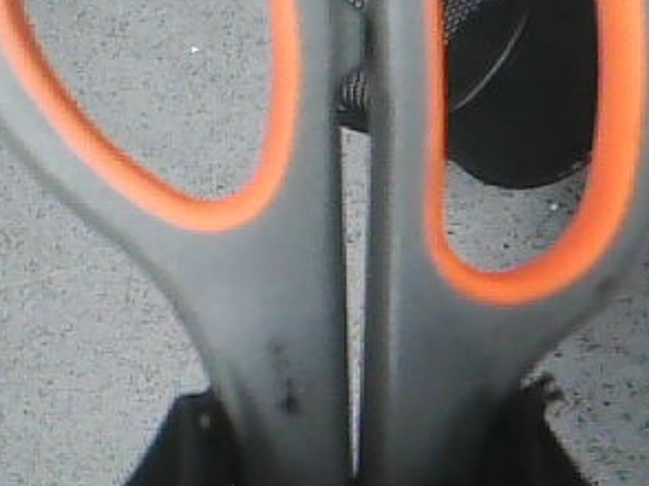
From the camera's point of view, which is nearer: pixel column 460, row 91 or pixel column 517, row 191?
Pixel column 460, row 91.
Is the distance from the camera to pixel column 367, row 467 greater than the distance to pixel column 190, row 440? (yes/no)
Yes.
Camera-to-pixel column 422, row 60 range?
11.3 cm.
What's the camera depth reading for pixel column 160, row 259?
11.0 cm.
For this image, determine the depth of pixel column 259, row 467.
11.9 cm.
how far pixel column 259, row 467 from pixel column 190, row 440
1.9 cm.
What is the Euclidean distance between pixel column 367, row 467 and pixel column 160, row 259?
3.5 cm.
